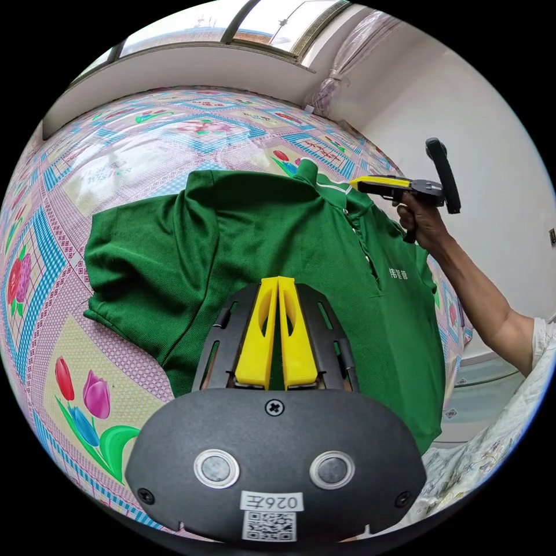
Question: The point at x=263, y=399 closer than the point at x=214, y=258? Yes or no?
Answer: Yes.

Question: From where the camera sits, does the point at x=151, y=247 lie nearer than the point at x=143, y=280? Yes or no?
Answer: No.

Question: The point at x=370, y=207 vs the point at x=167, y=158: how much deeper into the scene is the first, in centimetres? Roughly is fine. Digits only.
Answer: 13

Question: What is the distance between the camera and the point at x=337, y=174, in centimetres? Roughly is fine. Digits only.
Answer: 42

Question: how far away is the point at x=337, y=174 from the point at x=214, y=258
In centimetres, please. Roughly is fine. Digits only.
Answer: 47

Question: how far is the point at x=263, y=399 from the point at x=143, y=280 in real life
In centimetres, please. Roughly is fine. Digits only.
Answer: 16

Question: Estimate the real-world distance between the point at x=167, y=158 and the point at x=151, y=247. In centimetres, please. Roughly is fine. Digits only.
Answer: 22

